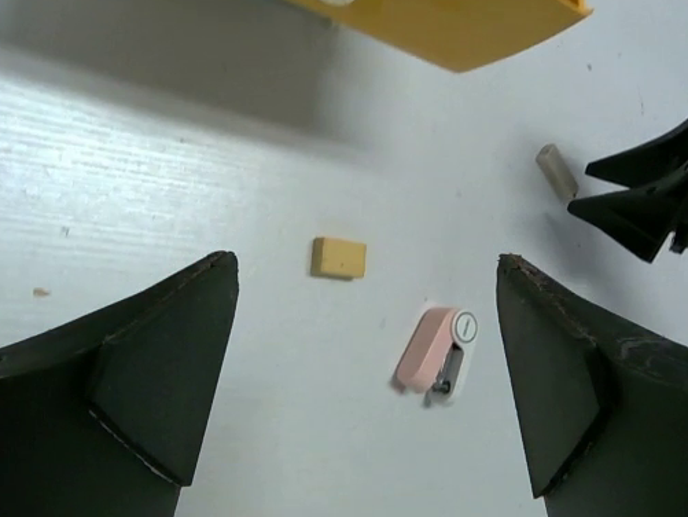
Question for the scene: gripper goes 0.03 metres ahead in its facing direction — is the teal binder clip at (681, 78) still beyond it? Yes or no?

teal binder clip not visible

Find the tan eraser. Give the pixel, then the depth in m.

(337, 259), 0.333 metres

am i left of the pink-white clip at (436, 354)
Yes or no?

yes

